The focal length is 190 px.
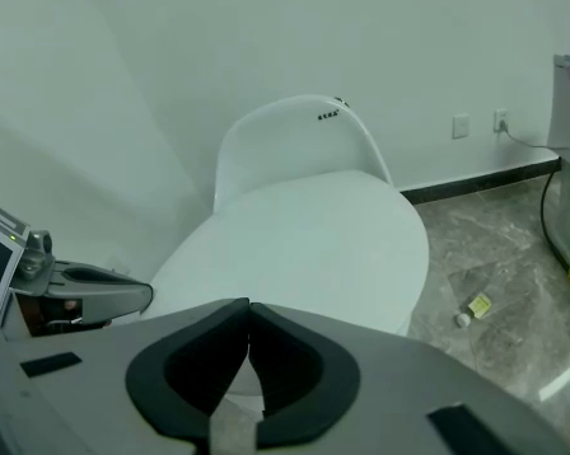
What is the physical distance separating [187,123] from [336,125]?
26.11 inches

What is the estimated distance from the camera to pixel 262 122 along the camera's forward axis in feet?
1.348

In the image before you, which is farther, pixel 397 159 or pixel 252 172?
pixel 397 159

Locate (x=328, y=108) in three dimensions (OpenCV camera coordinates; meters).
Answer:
(0.103, -0.256, 0.372)

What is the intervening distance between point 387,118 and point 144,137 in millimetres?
963

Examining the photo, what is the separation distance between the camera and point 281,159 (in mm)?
444

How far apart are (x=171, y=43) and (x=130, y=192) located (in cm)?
61.6

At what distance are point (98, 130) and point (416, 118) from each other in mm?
1142

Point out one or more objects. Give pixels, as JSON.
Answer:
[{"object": "lid", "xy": [303, 248]}]

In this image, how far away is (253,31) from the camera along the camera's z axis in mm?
451

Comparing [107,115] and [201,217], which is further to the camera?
[201,217]

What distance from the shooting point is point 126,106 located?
0.510 metres

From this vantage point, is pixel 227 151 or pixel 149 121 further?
pixel 149 121

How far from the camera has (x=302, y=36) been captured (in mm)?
458

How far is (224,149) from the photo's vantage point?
43.6cm

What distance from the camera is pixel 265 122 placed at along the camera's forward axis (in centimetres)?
41.0

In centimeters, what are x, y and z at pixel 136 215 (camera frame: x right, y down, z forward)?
(-53.1, -3.4, 56.6)

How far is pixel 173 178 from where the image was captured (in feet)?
2.482
